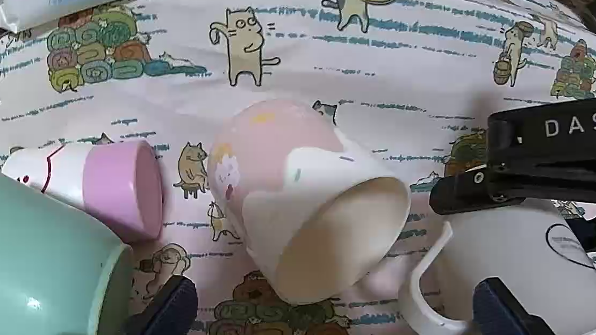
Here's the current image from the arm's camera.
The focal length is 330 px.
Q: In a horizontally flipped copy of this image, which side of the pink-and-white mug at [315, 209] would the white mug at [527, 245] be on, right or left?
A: left
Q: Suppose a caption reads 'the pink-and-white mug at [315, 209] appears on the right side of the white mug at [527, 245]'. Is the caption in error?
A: yes
